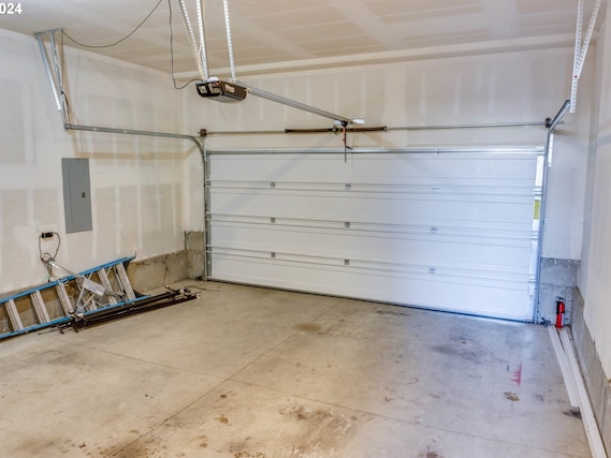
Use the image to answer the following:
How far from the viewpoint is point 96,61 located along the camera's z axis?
5174 millimetres

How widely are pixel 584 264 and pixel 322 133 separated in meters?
3.25

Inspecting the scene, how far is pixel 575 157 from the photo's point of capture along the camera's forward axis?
173 inches

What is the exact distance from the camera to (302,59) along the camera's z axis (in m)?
5.26

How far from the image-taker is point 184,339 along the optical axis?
14.0 ft

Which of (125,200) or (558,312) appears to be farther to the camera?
(125,200)

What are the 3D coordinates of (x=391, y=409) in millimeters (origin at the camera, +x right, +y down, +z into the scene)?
(578, 1212, 2941)

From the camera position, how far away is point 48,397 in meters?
3.14

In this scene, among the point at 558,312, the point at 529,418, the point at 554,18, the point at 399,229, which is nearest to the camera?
the point at 529,418

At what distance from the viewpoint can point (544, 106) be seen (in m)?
4.49

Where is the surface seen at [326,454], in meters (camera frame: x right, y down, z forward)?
(0.12, 1.27, 2.47)

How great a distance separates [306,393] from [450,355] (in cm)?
145

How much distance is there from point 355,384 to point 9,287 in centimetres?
357

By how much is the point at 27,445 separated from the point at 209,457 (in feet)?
3.55

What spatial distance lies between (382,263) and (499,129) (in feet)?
6.66

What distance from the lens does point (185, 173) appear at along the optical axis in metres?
6.60

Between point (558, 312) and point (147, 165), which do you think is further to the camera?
point (147, 165)

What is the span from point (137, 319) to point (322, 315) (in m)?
2.04

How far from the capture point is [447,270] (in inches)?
201

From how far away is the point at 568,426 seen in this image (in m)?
2.74

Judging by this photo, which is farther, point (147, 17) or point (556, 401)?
point (147, 17)

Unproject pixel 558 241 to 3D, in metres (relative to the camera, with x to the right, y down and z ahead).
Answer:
(2.67, 0.14, 4.56)

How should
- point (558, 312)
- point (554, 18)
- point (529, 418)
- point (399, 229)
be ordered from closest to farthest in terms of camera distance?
1. point (529, 418)
2. point (554, 18)
3. point (558, 312)
4. point (399, 229)
